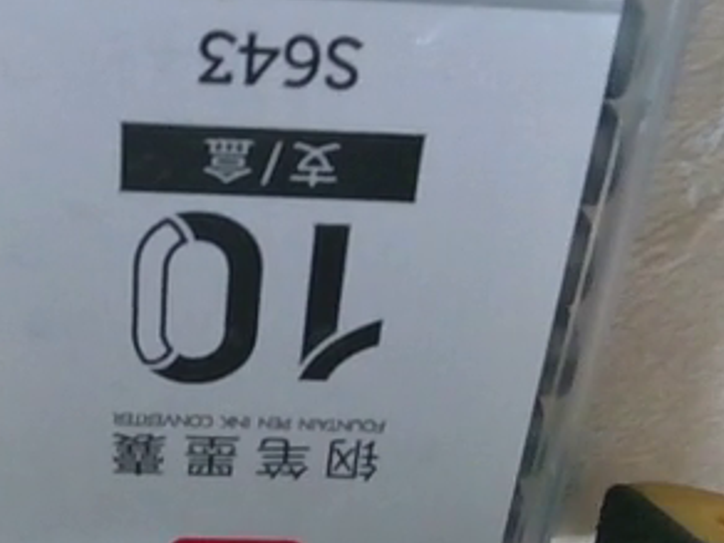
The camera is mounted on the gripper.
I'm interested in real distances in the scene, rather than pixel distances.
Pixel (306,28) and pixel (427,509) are 0.045m apart.
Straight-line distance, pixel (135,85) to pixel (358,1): 0.016m.
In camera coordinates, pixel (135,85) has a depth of 0.064m.
